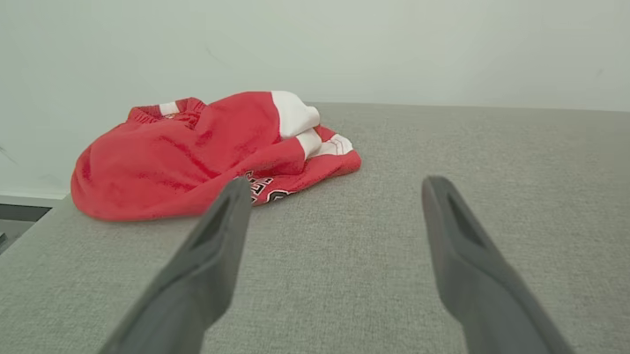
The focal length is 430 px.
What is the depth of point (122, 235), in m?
0.314
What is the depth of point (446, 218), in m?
0.099
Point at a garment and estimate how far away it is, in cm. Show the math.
Pixel: (191, 157)
Opposite edges: (71, 176), (337, 133)
Apparent span = √((337 − 71)² + (176 − 133)²) = 269 px
True span ≈ 23.4 cm
Distance = focal length × true span / apparent span = 430 × 23.4 / 269 = 37.4 cm
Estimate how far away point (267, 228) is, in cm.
30.4
